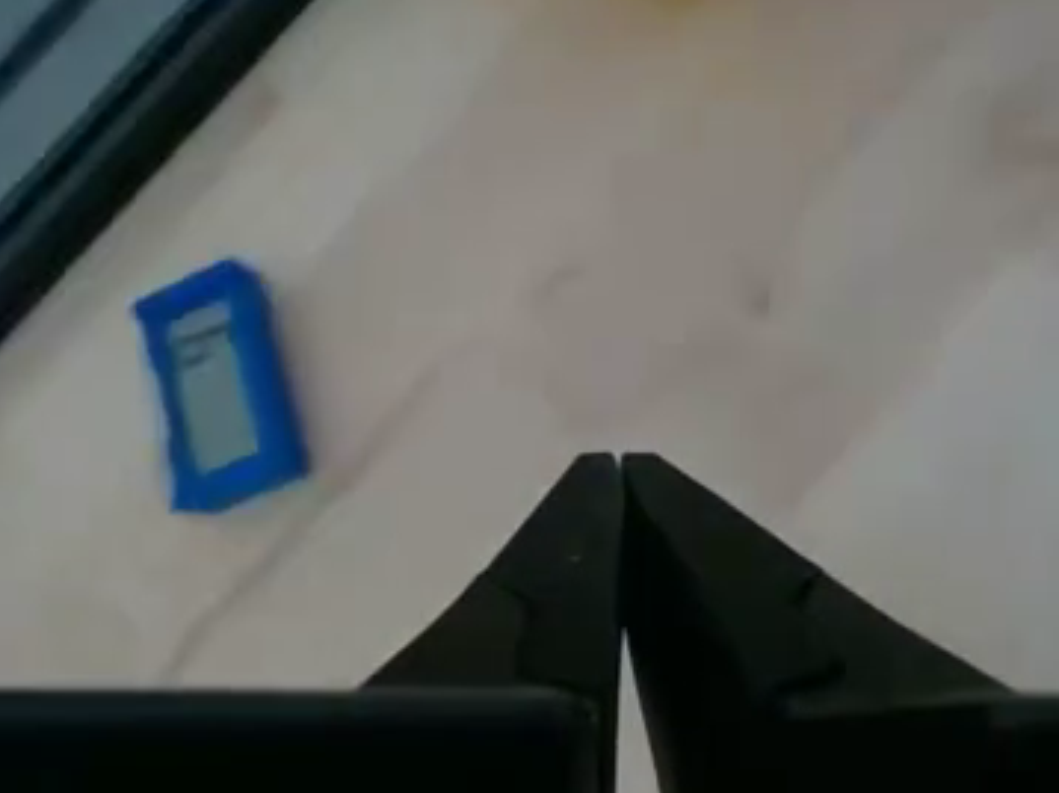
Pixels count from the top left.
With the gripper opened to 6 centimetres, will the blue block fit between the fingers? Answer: Yes.
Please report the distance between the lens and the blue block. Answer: 25.3 centimetres.
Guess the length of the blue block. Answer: 6.3 centimetres.
